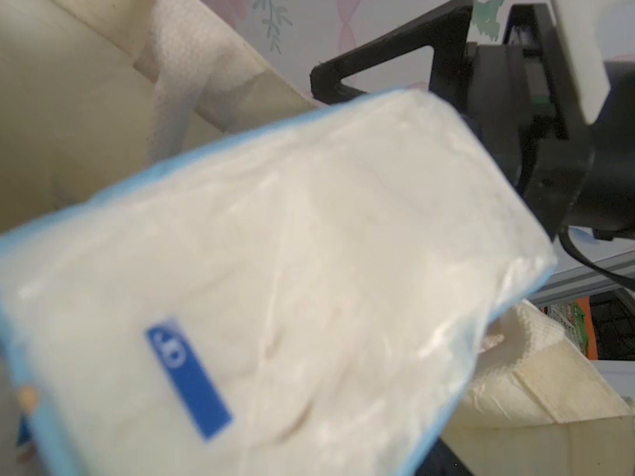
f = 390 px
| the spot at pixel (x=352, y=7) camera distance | 18 in |
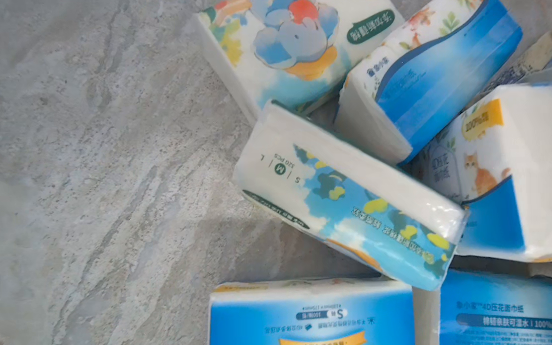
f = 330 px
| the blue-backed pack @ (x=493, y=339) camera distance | 8 in |
